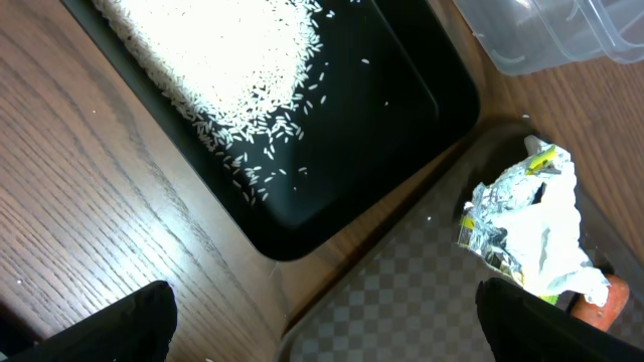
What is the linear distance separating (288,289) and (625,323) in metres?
0.334

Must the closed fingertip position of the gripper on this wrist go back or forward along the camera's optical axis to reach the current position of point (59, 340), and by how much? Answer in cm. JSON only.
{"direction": "back", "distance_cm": 3.1}

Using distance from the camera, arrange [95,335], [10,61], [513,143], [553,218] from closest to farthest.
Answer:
1. [95,335]
2. [10,61]
3. [553,218]
4. [513,143]

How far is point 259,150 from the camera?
24.0 cm

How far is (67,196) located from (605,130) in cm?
44.7

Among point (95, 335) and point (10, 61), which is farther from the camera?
point (10, 61)

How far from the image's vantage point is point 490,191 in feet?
0.815

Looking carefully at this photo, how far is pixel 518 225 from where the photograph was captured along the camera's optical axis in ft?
0.836

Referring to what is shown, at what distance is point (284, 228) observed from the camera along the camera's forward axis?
0.816 feet

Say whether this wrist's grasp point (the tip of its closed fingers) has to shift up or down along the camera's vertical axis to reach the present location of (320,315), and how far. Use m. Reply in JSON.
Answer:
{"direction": "down", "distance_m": 0.073}

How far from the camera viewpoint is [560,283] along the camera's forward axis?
0.270 meters

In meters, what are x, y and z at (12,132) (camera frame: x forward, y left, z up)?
(0.213, 0.206, 0.033)

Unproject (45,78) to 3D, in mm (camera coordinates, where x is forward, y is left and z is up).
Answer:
(213, 184, 68)

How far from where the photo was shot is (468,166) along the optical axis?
0.895 ft

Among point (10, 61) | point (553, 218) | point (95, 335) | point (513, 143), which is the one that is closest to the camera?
point (95, 335)

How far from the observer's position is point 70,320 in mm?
229

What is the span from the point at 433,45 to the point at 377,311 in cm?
20.9

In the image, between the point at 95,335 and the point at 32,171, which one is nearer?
the point at 95,335

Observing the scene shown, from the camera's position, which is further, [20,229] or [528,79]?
[528,79]

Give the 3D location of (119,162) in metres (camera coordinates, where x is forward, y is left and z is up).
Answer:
(0.226, 0.143, 0.014)

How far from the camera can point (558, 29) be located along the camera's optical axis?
0.660ft

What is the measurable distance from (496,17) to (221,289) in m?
0.286

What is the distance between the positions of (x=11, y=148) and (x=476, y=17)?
344 millimetres

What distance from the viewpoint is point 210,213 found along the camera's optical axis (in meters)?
0.240

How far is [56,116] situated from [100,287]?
4.79 inches

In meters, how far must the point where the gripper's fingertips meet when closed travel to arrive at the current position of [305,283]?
0.169

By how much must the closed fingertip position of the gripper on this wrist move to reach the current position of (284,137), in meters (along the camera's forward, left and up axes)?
(0.147, 0.029, 0.067)
